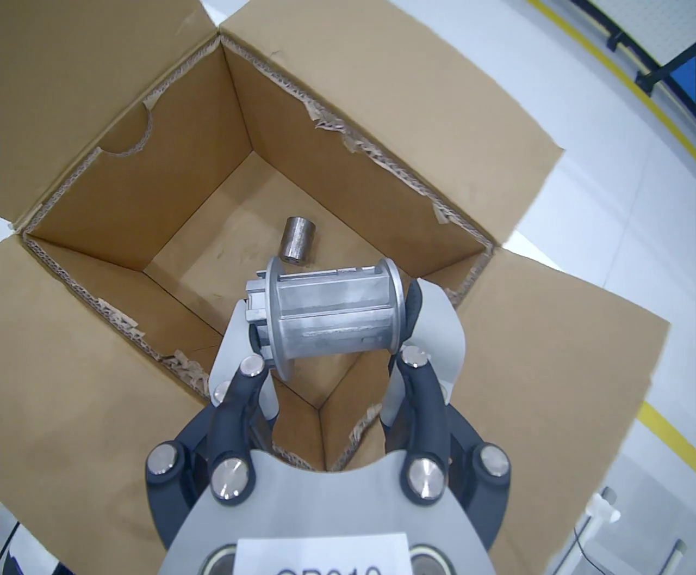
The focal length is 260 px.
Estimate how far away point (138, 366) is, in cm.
17.1
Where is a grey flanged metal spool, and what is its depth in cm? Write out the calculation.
Pixel: (326, 309)
Endpoints: (254, 326), (402, 285)
Size in the image = √((402 − 254)² + (326 − 285)²) = 154 px
Actual size ≈ 6.1 cm
Distance = focal length × actual size / size in the image = 260 × 6.1 / 154 = 10.3 cm
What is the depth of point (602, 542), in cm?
89.3
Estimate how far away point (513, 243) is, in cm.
37.9
